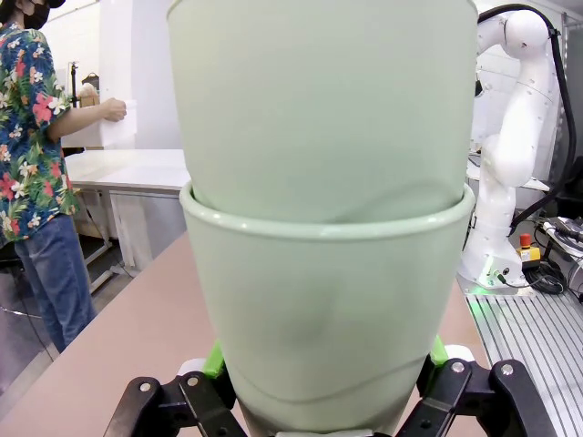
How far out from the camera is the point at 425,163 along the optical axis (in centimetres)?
6.2

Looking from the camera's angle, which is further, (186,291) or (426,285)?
(186,291)

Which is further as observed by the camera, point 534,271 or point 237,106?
point 534,271

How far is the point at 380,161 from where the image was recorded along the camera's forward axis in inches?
2.36

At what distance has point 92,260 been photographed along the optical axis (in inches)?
88.79

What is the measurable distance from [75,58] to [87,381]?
2.861 m

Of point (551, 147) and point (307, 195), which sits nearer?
point (307, 195)

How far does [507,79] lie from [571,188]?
157.9 centimetres

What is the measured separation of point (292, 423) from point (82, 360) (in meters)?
0.425

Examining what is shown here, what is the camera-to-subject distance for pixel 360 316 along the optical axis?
70mm

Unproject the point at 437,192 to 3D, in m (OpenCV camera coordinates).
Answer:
(0.031, -0.007, 0.066)

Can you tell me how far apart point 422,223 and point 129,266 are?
2444mm

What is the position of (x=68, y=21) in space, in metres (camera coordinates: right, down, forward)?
(-1.925, -1.745, 1.965)

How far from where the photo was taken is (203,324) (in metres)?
0.467

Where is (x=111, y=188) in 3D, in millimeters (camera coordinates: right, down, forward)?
(-724, -146, 1179)

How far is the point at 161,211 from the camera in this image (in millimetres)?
2113

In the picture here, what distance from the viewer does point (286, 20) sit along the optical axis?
49 millimetres

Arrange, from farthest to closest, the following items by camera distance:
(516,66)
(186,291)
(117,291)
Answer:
(516,66) > (117,291) > (186,291)

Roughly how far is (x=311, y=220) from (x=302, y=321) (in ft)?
0.078

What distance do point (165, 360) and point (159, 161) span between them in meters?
1.266

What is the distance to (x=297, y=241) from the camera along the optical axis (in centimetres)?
6.3

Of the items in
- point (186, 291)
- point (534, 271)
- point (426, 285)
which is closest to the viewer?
point (426, 285)

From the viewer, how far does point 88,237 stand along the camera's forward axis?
2.496 metres
